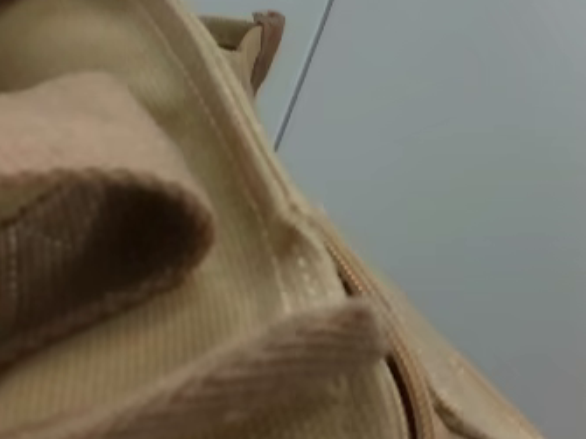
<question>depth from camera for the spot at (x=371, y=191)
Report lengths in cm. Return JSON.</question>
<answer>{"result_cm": 59.8}</answer>
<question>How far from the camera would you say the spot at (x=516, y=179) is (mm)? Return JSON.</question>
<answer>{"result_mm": 551}</answer>
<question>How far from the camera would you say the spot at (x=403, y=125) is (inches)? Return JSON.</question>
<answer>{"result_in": 23.5}</answer>
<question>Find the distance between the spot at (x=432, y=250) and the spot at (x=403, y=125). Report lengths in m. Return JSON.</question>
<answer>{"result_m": 0.076}</answer>
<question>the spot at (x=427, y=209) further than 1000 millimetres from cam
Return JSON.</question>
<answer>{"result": false}</answer>
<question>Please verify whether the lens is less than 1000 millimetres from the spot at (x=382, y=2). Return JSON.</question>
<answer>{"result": true}</answer>
